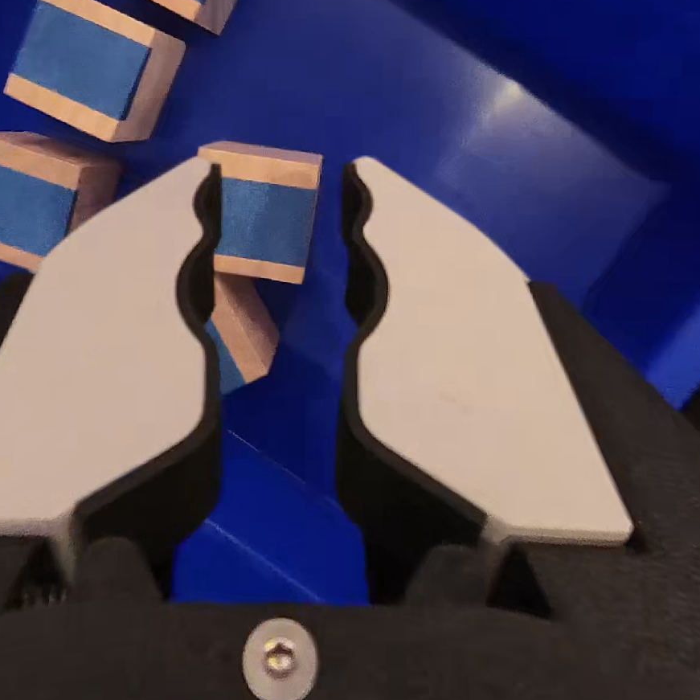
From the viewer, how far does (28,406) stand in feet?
0.241

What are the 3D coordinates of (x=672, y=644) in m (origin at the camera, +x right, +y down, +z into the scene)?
(0.026, 0.023, 0.065)

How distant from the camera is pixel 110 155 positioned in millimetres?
227

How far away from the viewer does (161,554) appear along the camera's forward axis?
0.080 metres

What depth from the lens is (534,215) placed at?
0.771 ft

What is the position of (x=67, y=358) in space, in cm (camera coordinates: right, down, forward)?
(-3.6, 0.0, 7.9)

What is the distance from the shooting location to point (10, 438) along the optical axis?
0.232 ft

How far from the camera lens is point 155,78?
0.654 ft

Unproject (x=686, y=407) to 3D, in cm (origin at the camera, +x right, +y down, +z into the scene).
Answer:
(11.3, 1.4, 24.6)

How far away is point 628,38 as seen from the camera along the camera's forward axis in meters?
0.171

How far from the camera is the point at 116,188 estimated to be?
233 mm

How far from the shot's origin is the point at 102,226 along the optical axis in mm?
98
